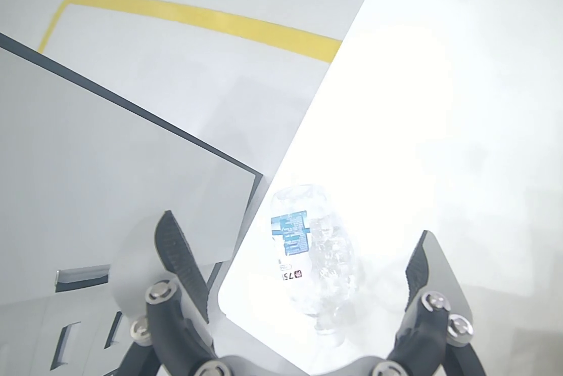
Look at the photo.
(1) Need to know how long the bottle is before moving on.
a. 0.417 m
b. 0.200 m
Solution: b
(2) What's the bottle's width?
a. 0.153 m
b. 0.089 m
Solution: b
(3) Give me the range from the camera to the bottle.
a. 0.263 m
b. 0.548 m
Solution: a
